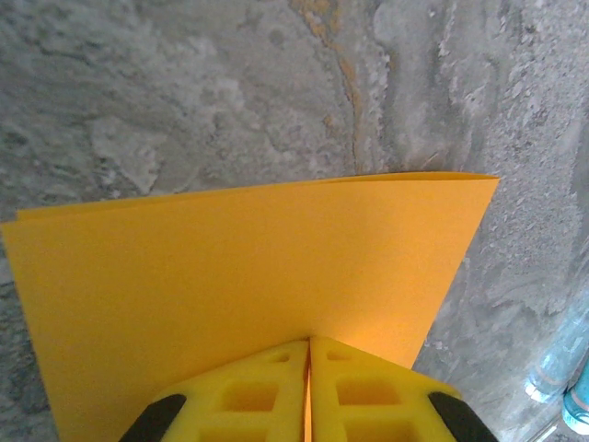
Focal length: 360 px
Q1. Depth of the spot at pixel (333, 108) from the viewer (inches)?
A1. I'd say 2.5 inches.

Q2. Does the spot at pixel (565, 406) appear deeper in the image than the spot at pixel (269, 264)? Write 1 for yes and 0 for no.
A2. 1

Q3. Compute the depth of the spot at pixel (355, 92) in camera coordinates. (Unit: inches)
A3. Estimated at 2.5 inches.

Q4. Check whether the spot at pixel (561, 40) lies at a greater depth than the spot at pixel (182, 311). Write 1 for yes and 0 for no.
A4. 1

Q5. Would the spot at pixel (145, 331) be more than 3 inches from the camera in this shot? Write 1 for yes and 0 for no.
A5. 0

